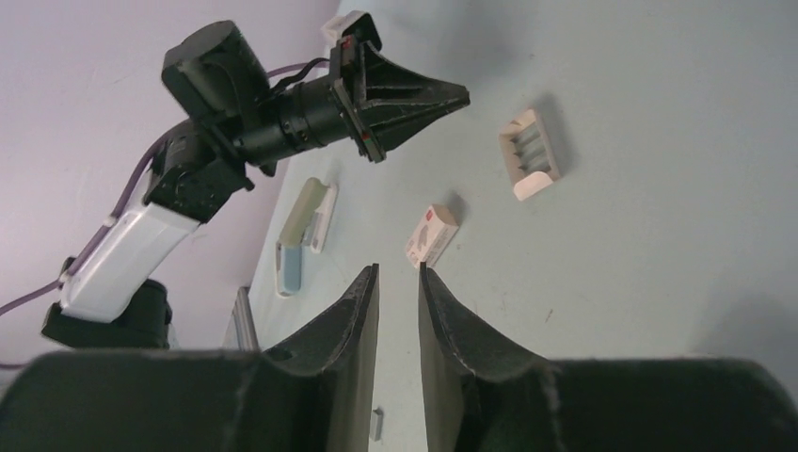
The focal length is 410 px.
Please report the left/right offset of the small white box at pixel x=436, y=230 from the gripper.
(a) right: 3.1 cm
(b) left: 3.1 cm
a
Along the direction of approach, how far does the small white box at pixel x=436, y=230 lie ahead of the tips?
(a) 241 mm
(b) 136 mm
b
